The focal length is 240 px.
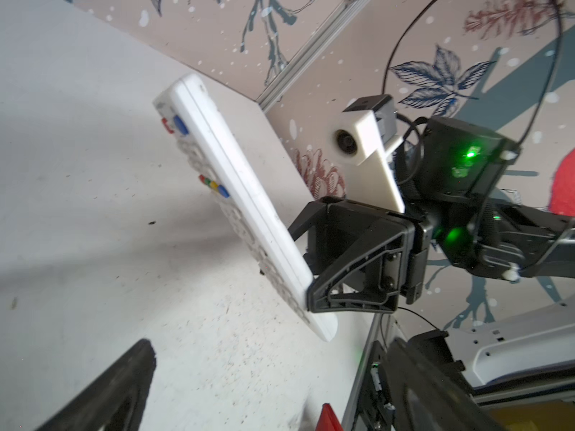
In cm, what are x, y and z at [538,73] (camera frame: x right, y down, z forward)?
(53.5, -28.5, 55.8)

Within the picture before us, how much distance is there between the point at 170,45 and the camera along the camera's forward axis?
0.529 metres

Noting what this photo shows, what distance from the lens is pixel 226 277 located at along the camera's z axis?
1.048ft

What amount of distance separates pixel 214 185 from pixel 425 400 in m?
0.104

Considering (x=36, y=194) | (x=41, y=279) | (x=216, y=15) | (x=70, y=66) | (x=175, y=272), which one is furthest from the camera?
(x=216, y=15)

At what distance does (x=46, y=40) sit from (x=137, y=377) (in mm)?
413

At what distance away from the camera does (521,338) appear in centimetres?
36.2

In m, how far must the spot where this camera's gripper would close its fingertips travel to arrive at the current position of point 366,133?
0.138

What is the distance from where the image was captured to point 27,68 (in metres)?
0.242

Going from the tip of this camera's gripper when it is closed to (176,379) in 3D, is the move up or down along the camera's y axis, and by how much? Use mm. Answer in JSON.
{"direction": "down", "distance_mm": 88}

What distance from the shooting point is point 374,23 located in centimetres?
69.4

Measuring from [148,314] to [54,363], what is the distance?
0.231 ft

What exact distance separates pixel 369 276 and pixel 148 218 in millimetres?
240

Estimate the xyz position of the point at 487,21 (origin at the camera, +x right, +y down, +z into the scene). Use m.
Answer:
(0.456, -0.419, 0.587)

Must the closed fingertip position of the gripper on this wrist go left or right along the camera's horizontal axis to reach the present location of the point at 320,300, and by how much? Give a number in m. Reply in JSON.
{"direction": "right", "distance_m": 0.028}

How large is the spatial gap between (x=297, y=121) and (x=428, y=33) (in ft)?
1.321

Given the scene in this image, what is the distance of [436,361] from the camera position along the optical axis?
399 mm

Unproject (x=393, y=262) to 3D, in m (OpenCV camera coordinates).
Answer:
(0.072, 0.030, 0.174)

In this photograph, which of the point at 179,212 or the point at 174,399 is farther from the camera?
the point at 179,212

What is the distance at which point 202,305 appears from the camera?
0.270 meters

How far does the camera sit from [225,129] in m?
0.098

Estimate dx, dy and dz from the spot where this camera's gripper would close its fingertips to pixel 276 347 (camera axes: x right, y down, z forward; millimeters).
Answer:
(-8, 116, 233)

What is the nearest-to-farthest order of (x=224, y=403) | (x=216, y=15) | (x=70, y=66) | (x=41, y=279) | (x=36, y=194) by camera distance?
(x=41, y=279), (x=36, y=194), (x=224, y=403), (x=70, y=66), (x=216, y=15)

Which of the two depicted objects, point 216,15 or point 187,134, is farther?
point 216,15

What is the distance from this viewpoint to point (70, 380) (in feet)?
0.521

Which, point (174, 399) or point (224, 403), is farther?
point (224, 403)

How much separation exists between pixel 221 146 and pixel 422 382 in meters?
0.100
